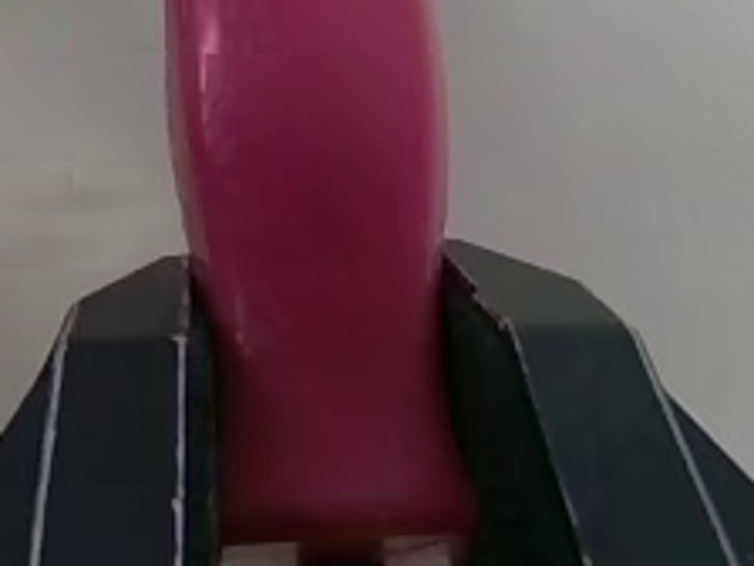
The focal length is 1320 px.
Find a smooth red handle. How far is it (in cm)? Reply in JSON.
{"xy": [304, 96], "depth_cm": 8.9}
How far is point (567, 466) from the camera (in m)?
0.066
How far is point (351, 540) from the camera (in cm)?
7.9
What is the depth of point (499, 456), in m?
0.075
